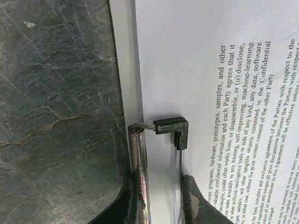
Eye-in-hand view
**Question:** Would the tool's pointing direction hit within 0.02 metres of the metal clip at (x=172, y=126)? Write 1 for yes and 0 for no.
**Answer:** 0

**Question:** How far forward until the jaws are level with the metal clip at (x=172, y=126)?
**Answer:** 0.01 metres

